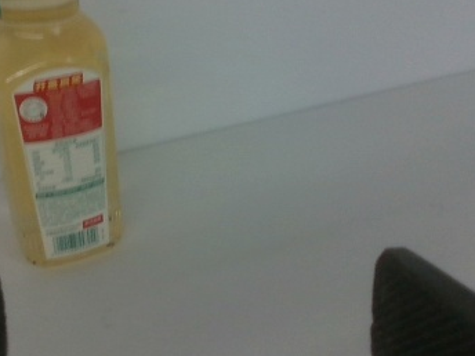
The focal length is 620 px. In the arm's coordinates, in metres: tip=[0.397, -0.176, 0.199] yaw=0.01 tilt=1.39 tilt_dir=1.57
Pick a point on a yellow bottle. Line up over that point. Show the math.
Yellow bottle: pixel (42, 40)
Where the gripper would land: below the image
Error right in the image ≈ -0.062 m
Error up in the image ≈ 0.187 m
Image right, in the arm's axes = (cos(yaw), sin(yaw)) = (cos(0.01), sin(0.01)) = (1.000, 0.010)
Image up, in the arm's axes = (-sin(yaw), cos(yaw)) = (-0.010, 1.000)
Move = error right × image right + error up × image up = -0.062 × (1.000, 0.010) + 0.187 × (-0.010, 1.000) = (-0.064, 0.186) m
Goal = tip + move = (0.397, -0.176) + (-0.064, 0.186) = (0.333, 0.010) m
Length of the move = √((-0.064)² + 0.186²) = 0.197 m
Lined up before moving (within 0.02 m)? 0.197 ≥ 0.02, so no
